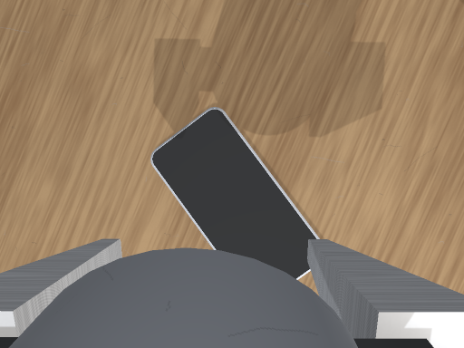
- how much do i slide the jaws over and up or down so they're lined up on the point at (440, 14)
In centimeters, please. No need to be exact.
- 17 centimeters to the right / 14 centimeters up
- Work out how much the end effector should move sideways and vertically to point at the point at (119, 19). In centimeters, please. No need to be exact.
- 9 centimeters to the left / 14 centimeters up
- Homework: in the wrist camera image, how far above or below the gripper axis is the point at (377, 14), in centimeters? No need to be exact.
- 14 centimeters up
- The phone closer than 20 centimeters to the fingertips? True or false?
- True
